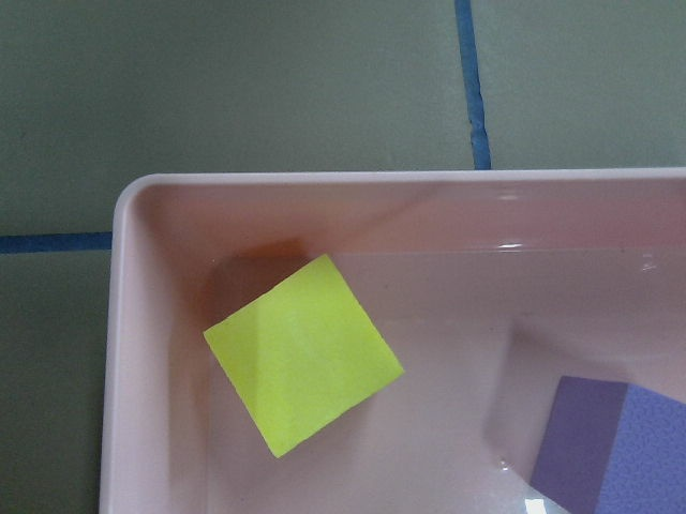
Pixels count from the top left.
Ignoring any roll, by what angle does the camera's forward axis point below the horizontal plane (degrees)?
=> 79
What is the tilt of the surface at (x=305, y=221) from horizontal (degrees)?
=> 87
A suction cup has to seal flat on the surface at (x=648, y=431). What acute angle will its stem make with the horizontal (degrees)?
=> 88
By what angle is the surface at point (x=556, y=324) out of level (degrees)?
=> 0
